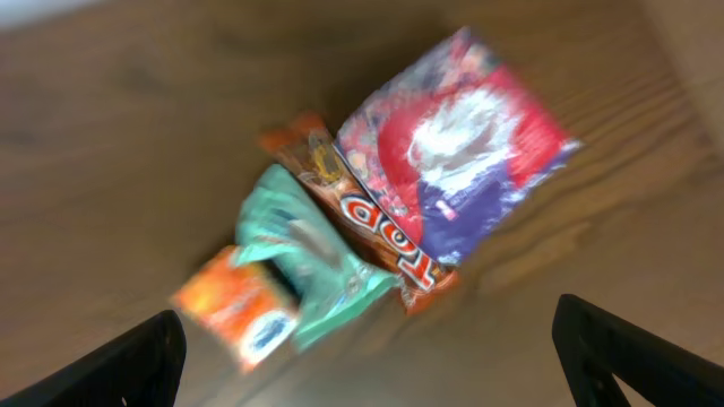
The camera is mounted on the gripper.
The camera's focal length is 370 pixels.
The orange pack seen at (232, 299) sits 24.4 cm from the camera.
The approach depth from the fingertips to the green packet seen at (287, 235) is about 14.2 cm.
Laterally, the orange pack seen at (232, 299) lies away from the gripper tips by 8.5 cm to the left.
To line the gripper up with the green packet seen at (287, 235), it needs to move 4.8 cm to the left.
